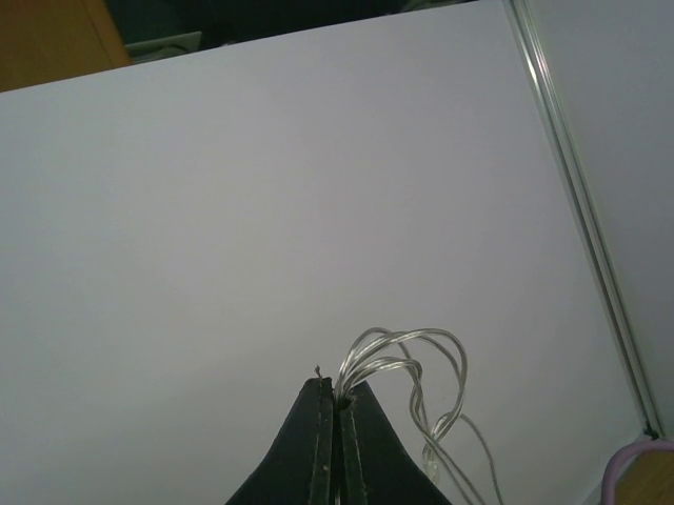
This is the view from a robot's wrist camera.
Estimate depth: pixel (315, 82).
The camera is 57 cm from pixel (315, 82).
Using depth, how far is pixel (634, 263) from pixel (389, 109)?
The distance is about 56 cm.
What's the distance from my viewpoint to pixel (533, 435)?
It's about 74 cm away.
